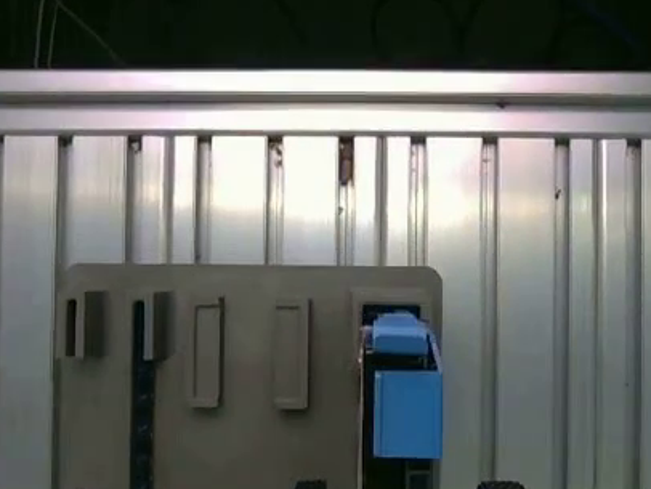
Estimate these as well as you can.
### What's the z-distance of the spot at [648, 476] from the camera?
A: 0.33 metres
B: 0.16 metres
A

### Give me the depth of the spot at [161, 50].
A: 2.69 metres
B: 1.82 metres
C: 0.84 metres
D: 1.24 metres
D

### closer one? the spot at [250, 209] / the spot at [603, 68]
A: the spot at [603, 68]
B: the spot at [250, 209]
B

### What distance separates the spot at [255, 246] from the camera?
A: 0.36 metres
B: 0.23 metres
A

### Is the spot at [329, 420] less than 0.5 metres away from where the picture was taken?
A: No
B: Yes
B

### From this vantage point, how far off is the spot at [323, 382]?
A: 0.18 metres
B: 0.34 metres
B

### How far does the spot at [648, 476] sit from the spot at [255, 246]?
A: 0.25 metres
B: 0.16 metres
A

